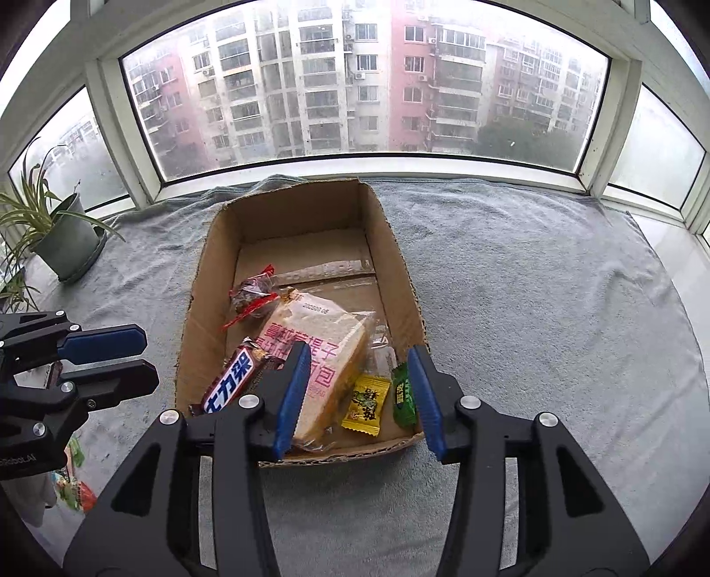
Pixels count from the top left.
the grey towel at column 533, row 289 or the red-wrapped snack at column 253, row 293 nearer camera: red-wrapped snack
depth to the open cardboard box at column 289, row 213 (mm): 298
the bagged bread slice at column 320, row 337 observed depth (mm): 181
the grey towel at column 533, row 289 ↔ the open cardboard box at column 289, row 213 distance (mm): 288
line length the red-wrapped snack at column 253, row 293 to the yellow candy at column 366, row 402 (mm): 129
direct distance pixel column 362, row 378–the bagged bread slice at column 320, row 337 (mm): 49
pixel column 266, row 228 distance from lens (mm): 305
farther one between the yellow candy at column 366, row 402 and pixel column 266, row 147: pixel column 266, row 147
